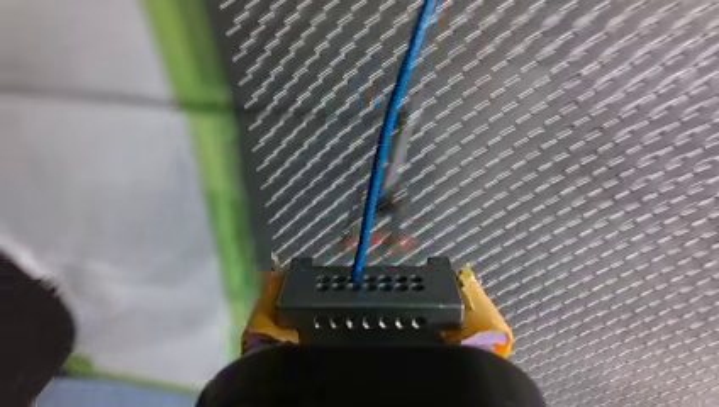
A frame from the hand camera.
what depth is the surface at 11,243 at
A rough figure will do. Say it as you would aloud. Twenty-five inches
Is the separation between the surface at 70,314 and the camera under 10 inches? No
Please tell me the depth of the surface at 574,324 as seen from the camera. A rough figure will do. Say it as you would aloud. Nineteen inches
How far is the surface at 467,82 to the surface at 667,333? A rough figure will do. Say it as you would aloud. Twelve inches
